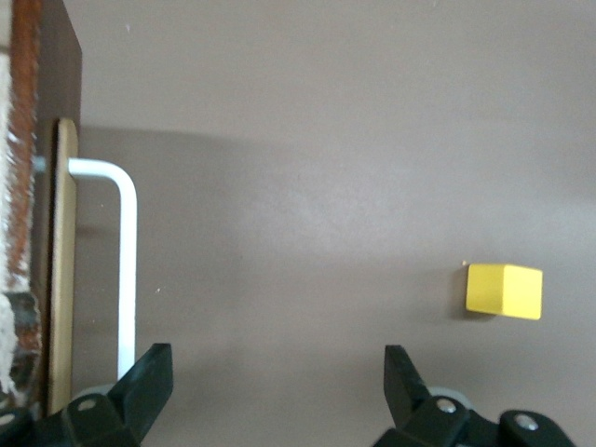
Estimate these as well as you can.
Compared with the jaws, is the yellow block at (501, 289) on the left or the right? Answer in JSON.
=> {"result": "right"}
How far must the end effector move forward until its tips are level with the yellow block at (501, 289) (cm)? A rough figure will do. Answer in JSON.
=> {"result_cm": 18}
